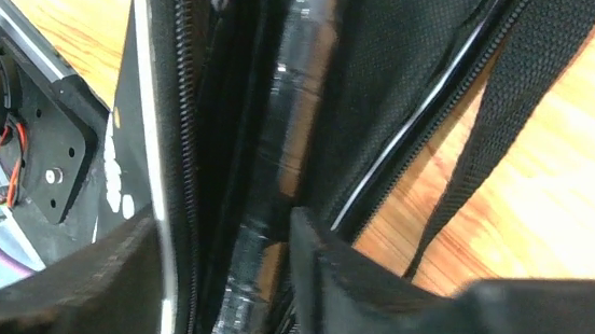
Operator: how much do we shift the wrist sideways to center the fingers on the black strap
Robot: 96 millimeters to the right
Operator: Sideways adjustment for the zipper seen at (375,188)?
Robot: 51 millimeters to the right
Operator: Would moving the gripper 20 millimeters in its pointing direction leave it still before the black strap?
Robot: Yes
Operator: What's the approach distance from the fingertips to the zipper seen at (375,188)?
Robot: ~15 millimeters
